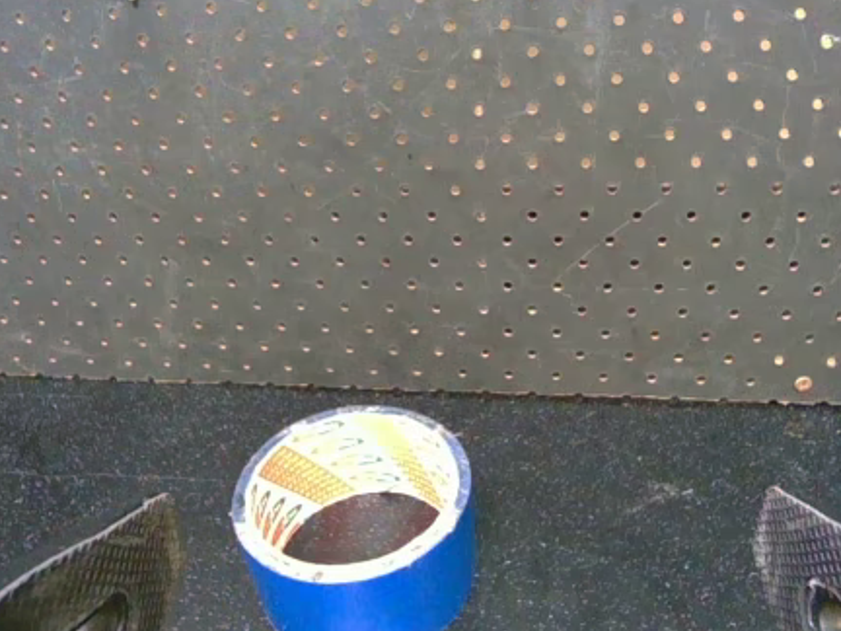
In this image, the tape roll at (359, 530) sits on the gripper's left.
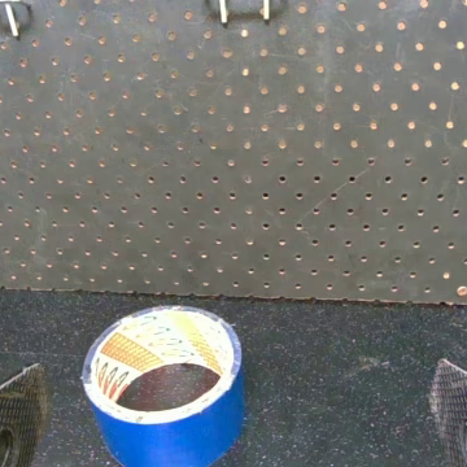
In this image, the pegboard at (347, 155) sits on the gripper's right.
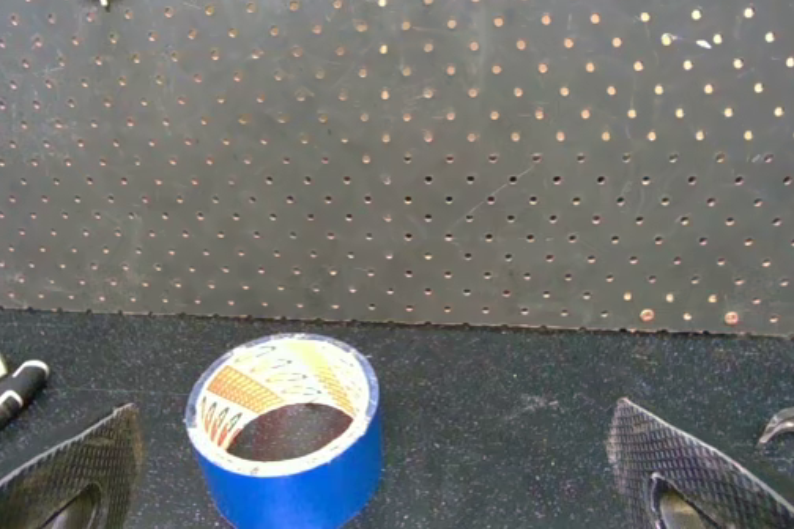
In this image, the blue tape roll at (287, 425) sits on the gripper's left.
